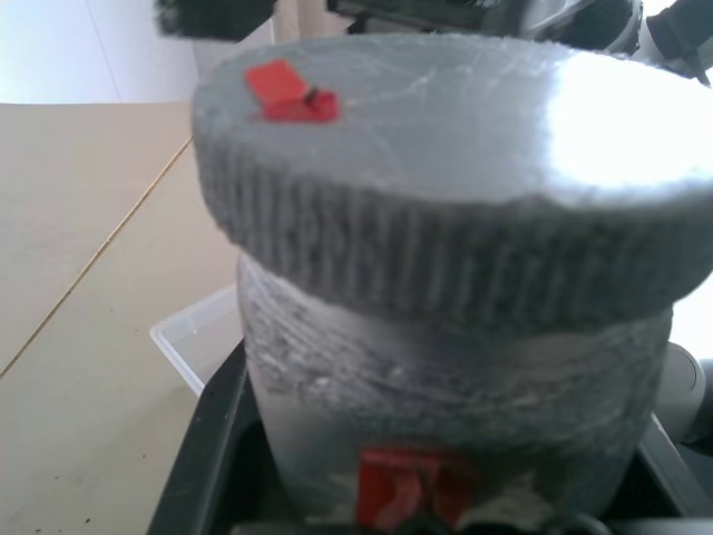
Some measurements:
> Give me the direct distance from the spot at [453, 376] to the jar at [446, 414]. Use centimeters. Number only.
0.6
> Give me the direct distance from the spot at [105, 451] to the lid at [446, 190]. Use centimeters. Number only.
26.5
> Give me the direct distance from the spot at [651, 447] to the spot at [16, 249]. Use centimeters. Number only.
48.3
> Give me the direct distance from the spot at [634, 194] to the spot at [408, 360]. Use centimeters. Number only.
3.0
> distance from camera to the spot at [492, 439]? Use centimeters. Number only.
5.6
> Which is at a greater distance from the camera, the spot at [105, 451] or the lid at [446, 190]?
spot at [105, 451]
> what depth is the spot at [634, 194] at
Use centimeters. Number only.
4.3
> Please tell me the depth of the jar at [446, 414] as seen from the camera. Use centimeters. Number only.
5.5
